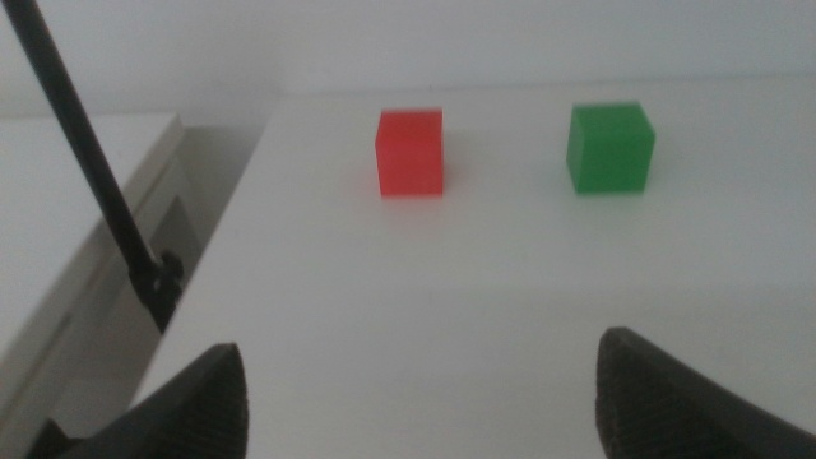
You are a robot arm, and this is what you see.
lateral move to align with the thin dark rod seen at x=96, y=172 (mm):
left 229
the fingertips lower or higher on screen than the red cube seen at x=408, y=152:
lower
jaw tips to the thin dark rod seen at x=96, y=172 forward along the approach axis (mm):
310
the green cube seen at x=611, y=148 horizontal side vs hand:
right
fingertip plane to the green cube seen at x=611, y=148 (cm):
31.0
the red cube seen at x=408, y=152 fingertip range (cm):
32.2
